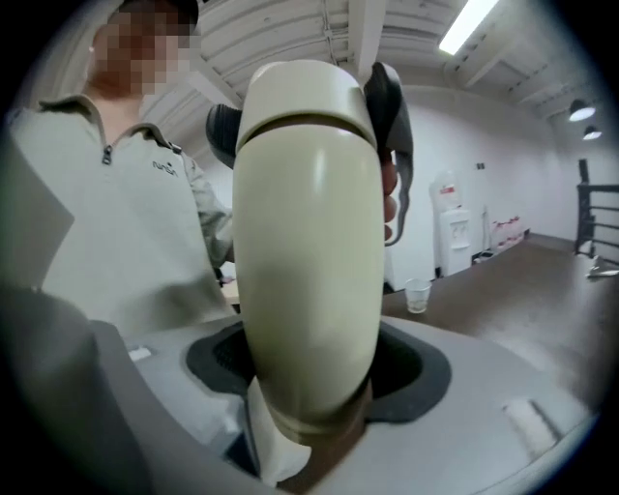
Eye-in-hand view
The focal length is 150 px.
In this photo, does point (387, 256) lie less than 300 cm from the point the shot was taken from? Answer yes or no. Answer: yes
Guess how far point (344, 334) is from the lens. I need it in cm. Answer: 5.0 cm
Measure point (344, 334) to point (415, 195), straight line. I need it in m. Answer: 1.688 m
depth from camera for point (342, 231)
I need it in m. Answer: 0.049 m
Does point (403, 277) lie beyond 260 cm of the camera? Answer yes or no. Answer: no
